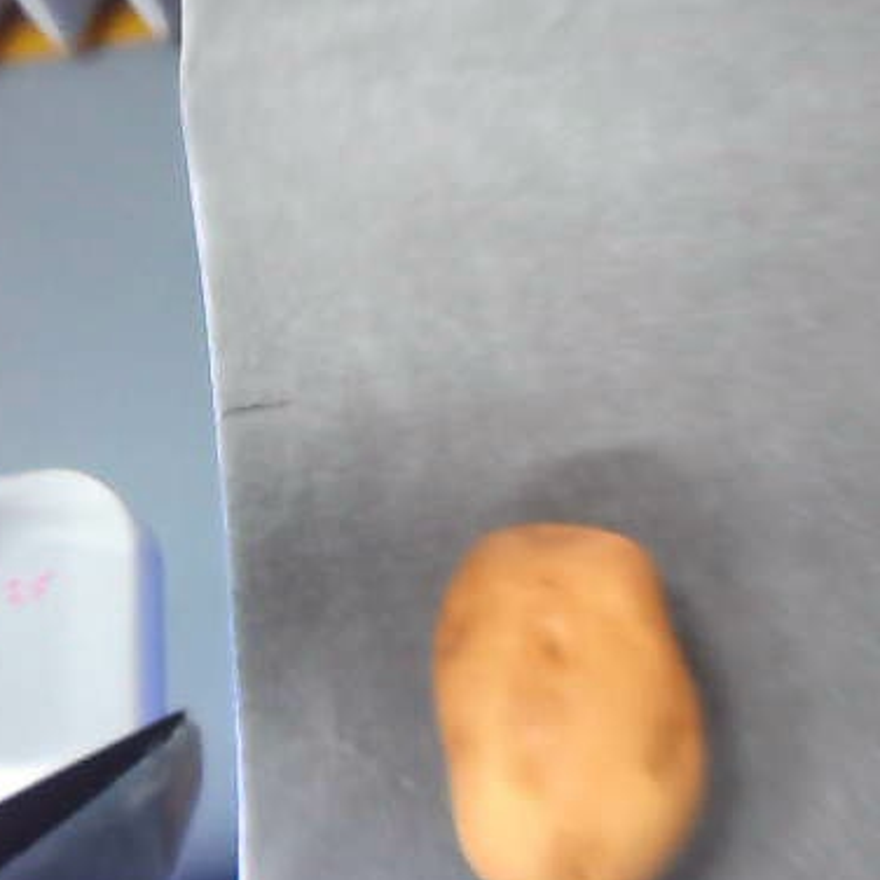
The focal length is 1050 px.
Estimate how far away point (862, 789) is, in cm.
27.5
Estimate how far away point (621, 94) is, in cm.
36.3
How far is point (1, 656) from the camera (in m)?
0.297
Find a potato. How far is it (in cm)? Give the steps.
Position in the image: (572, 731)
Endpoints: (443, 736), (695, 698)
Apparent span = √((695 − 443)² + (736 − 698)²) = 255 px
Physical span ≈ 6.1 cm
Distance from the camera = focal length × physical span / apparent span = 1050 × 6.1 / 255 = 25.1 cm
